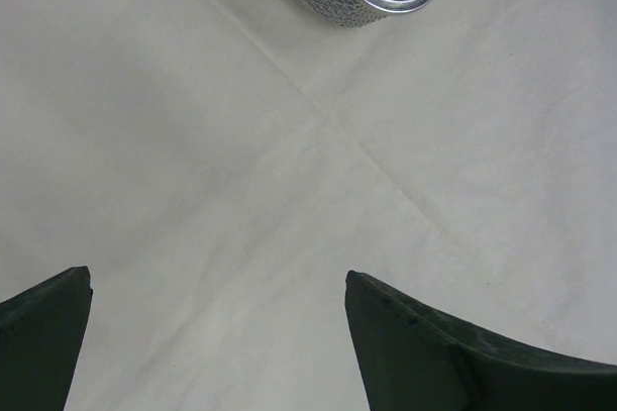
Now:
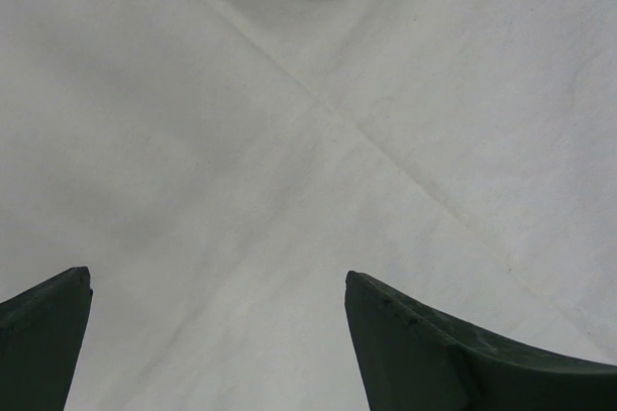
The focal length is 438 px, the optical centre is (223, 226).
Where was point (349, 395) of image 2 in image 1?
[339, 398]
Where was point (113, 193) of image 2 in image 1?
[131, 190]
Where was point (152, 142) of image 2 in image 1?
[172, 145]
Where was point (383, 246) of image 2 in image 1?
[377, 256]
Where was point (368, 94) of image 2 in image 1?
[370, 116]
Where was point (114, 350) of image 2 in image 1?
[117, 345]
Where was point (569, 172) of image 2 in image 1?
[540, 197]
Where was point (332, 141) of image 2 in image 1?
[337, 156]
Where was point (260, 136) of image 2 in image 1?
[272, 147]
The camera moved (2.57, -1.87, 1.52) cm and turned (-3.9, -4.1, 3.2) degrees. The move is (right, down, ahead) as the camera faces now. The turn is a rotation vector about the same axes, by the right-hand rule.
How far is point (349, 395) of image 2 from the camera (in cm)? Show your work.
Same point in image 1: (339, 398)
Lens distortion: small
Corrected for the turn = (339, 398) rotated by (3.9, 4.1, -3.2) degrees = (379, 360)
Parallax in y = 360 − 395 = -35 px
Pixels from centre = 360 − 226 = 134 px
Depth = (focal length × move down − pixels from centre × move ahead) ÷ parallax = (438 × (-1.87) − 134 × 1.52) ÷ (-35) = (-819.06 − 203.68) ÷ (-35) = -1022.74 ÷ (-35) = 29.2 cm
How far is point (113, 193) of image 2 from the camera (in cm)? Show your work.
Same point in image 1: (131, 190)
Lens distortion: small
Corrected for the turn = (131, 190) rotated by (3.9, 4.1, -3.2) degrees = (160, 165)
Parallax in x = 160 − 113 = 47 px
Pixels from centre = 160 − 223 = -63 px
Depth = (focal length × move right − pixels from centre × move ahead) ÷ parallax = (438 × 2.57 − (-63) × 1.52) ÷ 47 = (1125.66 − (-95.76)) ÷ 47 = 1221.42 ÷ 47 = 26.0 cm
